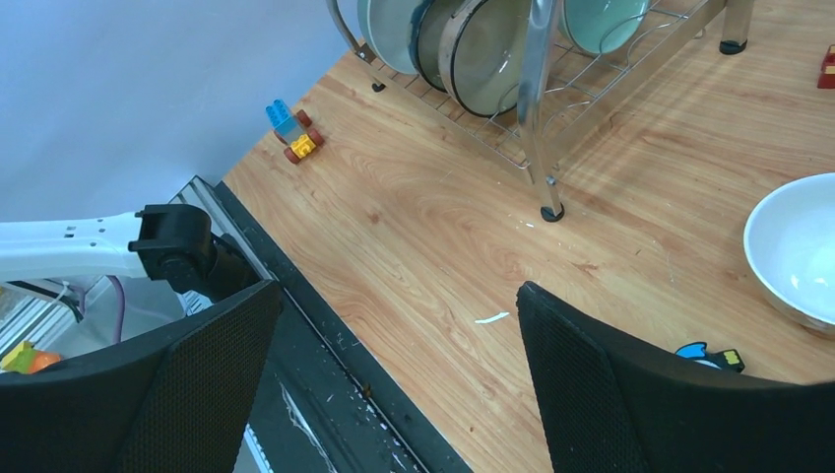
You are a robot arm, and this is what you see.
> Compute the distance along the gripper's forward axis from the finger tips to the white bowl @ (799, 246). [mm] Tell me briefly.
115 mm.
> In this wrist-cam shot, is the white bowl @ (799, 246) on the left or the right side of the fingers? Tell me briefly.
From what I can see, right.
